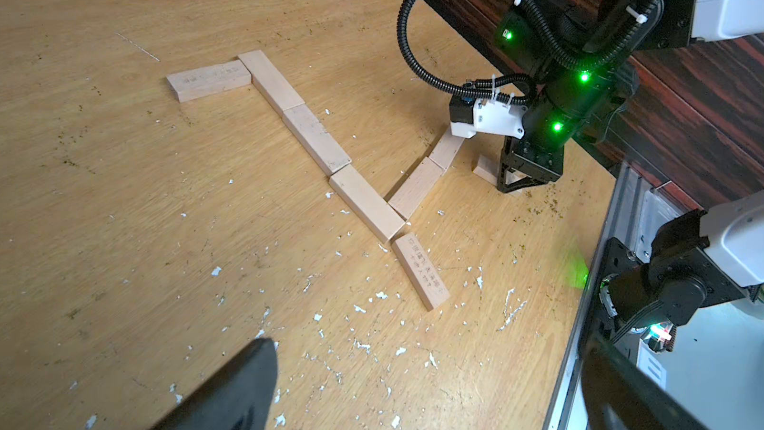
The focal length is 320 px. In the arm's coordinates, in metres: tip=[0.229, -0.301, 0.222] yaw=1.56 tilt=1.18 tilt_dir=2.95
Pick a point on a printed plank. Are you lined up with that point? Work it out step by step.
Printed plank: pixel (421, 271)
Spot straight below the gripper: (313, 411)
Error right in the picture: about 0.084 m
Error up in the picture: about 0.112 m
Picture right, in the arm's axes = (cos(yaw), sin(yaw)) = (cos(1.56), sin(1.56)) = (0.011, 1.000)
Picture up, in the arm's axes = (-sin(yaw), cos(yaw)) = (-1.000, 0.011)
Move = error right * picture right + error up * picture up = 0.084 * (0.011, 1.000) + 0.112 * (-1.000, 0.011) = (-0.111, 0.085) m
Target = tip + move = (0.229, -0.301) + (-0.111, 0.085) = (0.118, -0.216) m
Length of the move = sqrt((-0.111)^2 + 0.085^2) = 0.140 m
Lined up (within 0.02 m)? 0.140 >= 0.02, so no
